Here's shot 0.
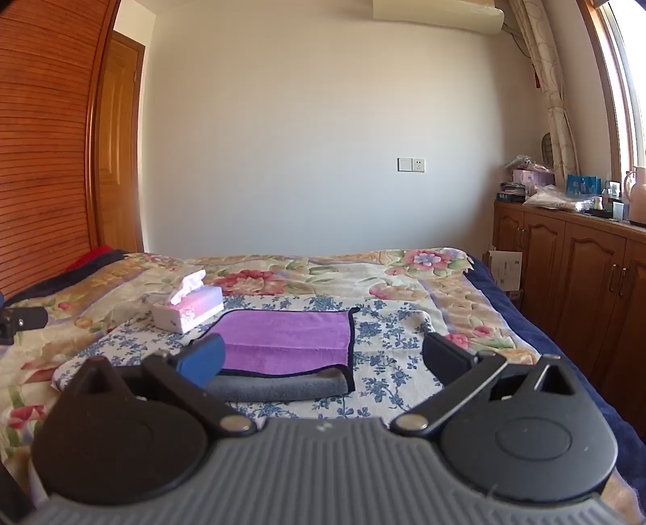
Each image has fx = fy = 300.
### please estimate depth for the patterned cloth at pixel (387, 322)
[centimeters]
57cm

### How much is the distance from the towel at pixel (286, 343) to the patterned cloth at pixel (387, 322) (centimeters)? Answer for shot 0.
20cm

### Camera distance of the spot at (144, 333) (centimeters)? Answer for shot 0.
52cm

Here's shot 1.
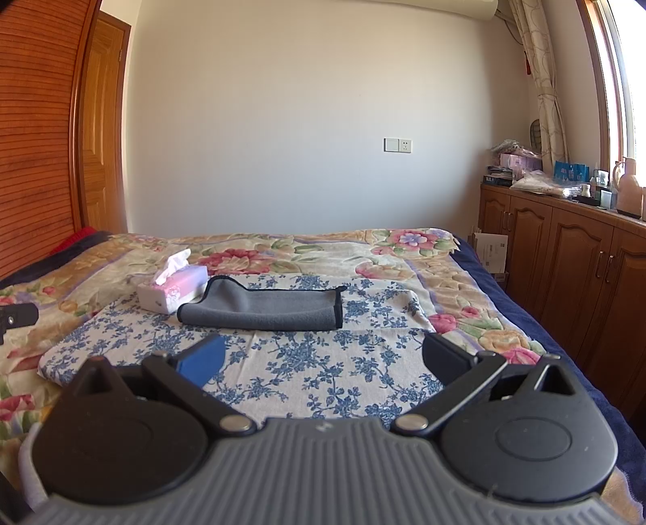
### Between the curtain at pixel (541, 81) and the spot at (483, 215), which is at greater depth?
the spot at (483, 215)

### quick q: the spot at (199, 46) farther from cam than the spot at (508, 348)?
yep

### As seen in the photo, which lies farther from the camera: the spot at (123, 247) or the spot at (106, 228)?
the spot at (106, 228)

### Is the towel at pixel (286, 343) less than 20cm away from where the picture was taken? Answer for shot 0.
nope

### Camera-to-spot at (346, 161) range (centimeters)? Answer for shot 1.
167cm

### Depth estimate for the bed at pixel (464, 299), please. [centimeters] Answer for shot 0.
71cm

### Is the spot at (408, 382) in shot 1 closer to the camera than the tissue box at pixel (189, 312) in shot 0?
yep

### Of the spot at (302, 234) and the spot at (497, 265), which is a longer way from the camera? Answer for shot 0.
the spot at (302, 234)

